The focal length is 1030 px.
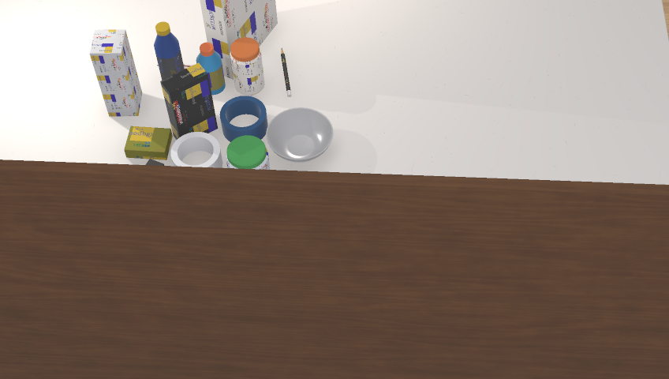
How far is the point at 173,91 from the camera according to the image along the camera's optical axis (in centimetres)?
207.9

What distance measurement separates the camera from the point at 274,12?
238.8 cm

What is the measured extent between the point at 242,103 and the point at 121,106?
0.871 ft

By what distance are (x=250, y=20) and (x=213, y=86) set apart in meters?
0.168

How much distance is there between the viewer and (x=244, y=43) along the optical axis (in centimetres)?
222.3

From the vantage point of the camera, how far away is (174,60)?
7.353ft

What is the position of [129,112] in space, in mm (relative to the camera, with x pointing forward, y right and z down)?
(2261, -450, -169)

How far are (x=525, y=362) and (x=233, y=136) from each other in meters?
0.767

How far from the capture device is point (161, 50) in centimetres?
221.3

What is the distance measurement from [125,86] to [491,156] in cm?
79.2

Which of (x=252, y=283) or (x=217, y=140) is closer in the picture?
(x=252, y=283)

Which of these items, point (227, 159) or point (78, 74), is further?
point (78, 74)

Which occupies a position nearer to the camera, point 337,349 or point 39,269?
point 39,269

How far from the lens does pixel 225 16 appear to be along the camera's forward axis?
217.4 cm

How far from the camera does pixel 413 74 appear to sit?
2324mm

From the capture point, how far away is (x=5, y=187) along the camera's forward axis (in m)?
1.634

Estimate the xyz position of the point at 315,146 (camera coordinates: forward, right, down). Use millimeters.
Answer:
(2204, -40, -92)
